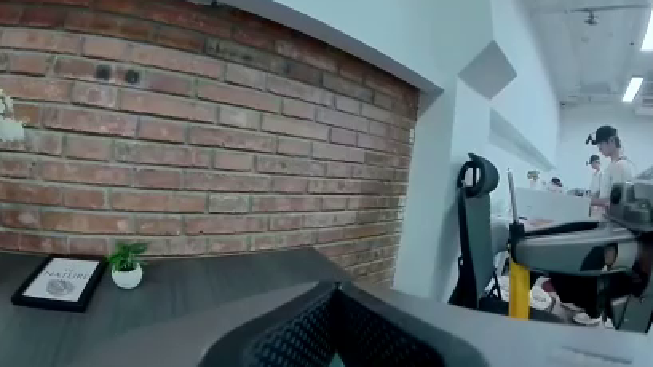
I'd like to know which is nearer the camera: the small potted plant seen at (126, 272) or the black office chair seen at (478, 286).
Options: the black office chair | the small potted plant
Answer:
the small potted plant
